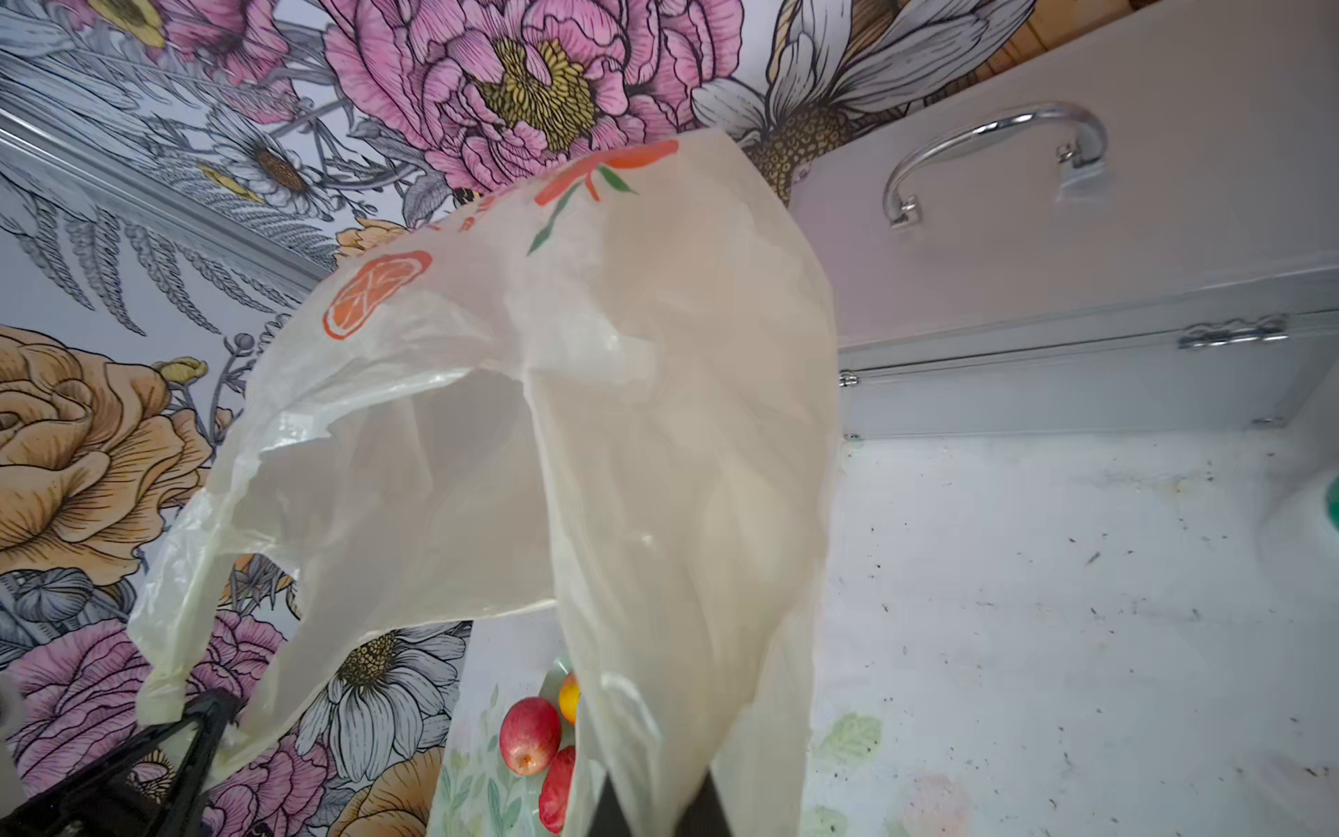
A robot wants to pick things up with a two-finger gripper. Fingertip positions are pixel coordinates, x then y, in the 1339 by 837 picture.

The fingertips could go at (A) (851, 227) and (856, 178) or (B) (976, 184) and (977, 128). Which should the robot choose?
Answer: B

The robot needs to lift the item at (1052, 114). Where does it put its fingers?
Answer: [[967, 119], [980, 197]]

